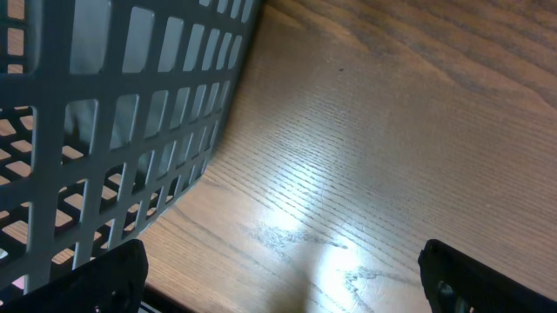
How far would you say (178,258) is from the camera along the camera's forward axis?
14.47 inches

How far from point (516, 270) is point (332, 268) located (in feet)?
0.544

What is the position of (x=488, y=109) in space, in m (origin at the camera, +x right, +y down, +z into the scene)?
(0.169, -0.038, 0.227)

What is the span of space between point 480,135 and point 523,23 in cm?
8.6

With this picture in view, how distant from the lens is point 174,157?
0.623ft

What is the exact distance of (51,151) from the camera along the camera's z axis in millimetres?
95

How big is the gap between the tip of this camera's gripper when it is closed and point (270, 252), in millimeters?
241

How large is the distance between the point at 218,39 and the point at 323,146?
13.9 centimetres

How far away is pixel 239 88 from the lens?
0.284 meters

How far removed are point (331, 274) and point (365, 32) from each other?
244mm

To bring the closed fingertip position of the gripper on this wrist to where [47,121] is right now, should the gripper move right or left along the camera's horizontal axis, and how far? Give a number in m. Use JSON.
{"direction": "left", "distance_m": 0.074}

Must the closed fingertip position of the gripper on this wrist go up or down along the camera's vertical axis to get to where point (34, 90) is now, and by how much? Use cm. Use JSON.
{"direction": "up", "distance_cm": 5.3}

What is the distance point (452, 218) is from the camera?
25.7 centimetres

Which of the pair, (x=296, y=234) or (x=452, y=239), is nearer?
(x=452, y=239)

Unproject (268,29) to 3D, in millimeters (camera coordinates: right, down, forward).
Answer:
(-11, -117, 260)

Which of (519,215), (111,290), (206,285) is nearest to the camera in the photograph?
(111,290)

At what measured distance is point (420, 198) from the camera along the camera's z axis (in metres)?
0.260

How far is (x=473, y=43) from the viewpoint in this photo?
218 millimetres

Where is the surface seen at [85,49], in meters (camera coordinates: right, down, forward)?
(-0.201, -0.112, 0.289)

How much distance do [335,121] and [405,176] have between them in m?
0.081

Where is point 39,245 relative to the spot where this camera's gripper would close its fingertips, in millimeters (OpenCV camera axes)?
(-93, 1, 14)

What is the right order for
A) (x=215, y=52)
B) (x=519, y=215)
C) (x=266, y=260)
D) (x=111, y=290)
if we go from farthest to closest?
(x=266, y=260)
(x=519, y=215)
(x=215, y=52)
(x=111, y=290)

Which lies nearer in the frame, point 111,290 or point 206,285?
point 111,290

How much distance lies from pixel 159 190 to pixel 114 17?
0.418 feet

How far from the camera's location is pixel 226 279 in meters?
0.353

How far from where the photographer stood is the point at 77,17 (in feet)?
0.922

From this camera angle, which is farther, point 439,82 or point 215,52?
point 439,82
